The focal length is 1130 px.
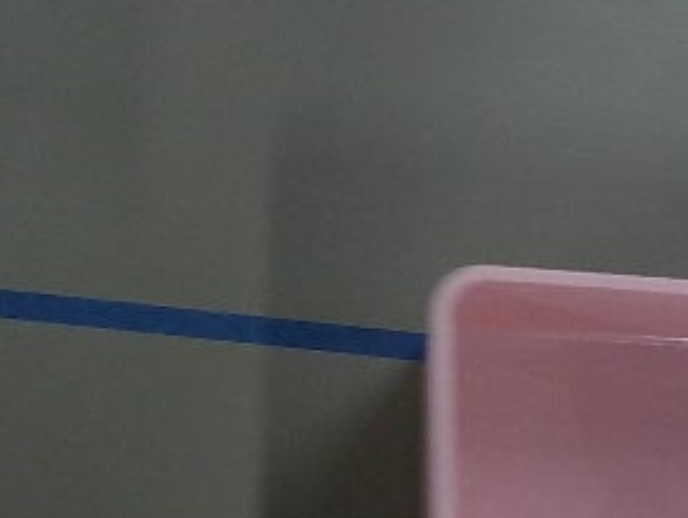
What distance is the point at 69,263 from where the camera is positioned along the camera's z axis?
40.9 centimetres

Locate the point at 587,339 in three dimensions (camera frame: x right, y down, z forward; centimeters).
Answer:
(8.8, 2.9, 41.1)

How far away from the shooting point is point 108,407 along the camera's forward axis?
1.323ft

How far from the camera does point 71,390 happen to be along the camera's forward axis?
0.403 metres

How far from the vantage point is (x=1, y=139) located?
41.2 cm

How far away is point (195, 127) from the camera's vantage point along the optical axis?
1.367ft

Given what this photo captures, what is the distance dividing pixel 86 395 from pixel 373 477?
0.347ft

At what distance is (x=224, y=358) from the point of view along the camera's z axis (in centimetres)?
40.7

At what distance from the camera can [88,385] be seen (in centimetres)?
40.4

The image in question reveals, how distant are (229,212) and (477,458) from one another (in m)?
0.126

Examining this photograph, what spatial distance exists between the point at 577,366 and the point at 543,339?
0.016 meters

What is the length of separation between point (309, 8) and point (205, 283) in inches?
4.37

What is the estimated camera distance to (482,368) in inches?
16.07

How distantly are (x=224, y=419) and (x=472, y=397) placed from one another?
0.291 feet

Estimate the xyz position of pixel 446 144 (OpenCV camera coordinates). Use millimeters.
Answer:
(38, -43, 421)

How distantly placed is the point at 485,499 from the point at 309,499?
62 mm

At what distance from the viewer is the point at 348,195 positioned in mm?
417

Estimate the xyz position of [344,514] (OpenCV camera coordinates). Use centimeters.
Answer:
(0.0, 9.0, 40.2)
